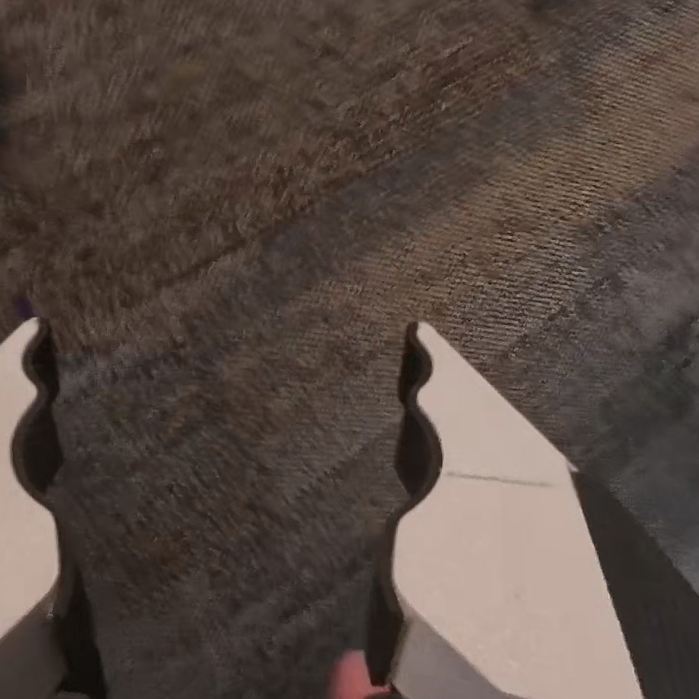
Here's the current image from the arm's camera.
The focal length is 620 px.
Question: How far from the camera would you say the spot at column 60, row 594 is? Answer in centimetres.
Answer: approx. 6.5 centimetres

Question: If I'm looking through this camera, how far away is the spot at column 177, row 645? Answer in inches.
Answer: approx. 22.7 inches

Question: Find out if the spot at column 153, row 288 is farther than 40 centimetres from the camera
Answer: yes

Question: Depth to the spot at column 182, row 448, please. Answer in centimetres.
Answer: approx. 57.1 centimetres

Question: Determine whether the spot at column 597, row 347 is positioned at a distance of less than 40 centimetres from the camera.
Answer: no

